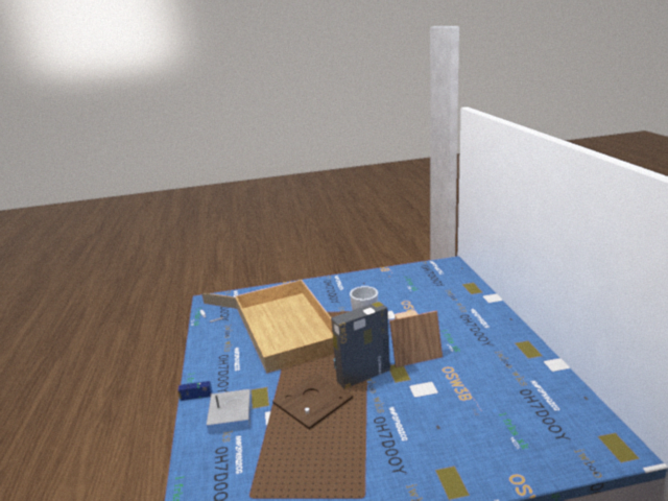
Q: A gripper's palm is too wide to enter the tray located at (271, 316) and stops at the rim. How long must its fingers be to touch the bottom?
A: 45 mm
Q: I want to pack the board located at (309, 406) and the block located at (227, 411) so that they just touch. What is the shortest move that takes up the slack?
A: 47 mm
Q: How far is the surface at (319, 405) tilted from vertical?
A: 90 deg
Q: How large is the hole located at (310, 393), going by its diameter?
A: 36 mm
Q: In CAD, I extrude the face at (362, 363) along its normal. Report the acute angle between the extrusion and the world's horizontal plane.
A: 0 deg
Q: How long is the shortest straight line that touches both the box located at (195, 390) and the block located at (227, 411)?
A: 21 mm
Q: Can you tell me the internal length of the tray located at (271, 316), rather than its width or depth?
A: 326 mm
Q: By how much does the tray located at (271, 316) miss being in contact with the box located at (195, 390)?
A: 129 mm
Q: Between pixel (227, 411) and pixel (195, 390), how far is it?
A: 115 mm
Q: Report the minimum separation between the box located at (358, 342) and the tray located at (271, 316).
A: 95 mm
